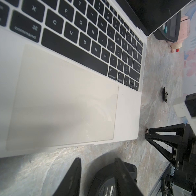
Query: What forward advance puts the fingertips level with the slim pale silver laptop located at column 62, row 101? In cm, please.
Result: ~4.5 cm.
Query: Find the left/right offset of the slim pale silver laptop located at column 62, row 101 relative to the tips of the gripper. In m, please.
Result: Left: 0.040 m.
